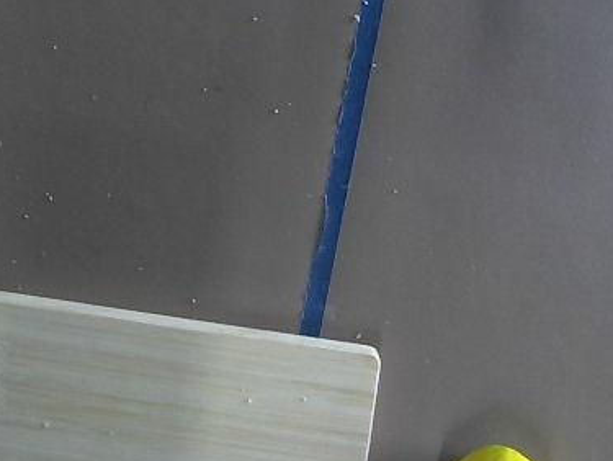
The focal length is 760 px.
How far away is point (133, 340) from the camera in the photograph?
0.341 metres

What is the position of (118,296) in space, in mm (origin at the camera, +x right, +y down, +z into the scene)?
(-86, 30, 355)

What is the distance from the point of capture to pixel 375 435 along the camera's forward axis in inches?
14.05

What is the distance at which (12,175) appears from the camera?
352mm

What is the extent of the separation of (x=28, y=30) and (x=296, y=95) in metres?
0.126

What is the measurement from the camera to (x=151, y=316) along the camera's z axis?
350 mm

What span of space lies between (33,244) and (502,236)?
0.709 ft

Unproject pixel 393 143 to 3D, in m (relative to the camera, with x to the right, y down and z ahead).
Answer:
(0.040, -0.040, 0.344)

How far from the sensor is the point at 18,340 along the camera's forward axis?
34.2 centimetres

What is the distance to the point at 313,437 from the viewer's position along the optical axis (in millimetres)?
345

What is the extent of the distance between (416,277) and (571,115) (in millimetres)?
103

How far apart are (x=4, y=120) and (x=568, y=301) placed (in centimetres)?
27.3

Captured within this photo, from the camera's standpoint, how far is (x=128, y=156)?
349 mm

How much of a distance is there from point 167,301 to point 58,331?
49 mm

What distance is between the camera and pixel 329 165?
0.346 m

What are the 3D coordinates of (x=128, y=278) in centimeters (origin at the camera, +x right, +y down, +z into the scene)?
(-8.2, 2.2, 35.4)

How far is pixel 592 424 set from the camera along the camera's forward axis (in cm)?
35.4

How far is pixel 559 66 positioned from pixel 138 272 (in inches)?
8.49
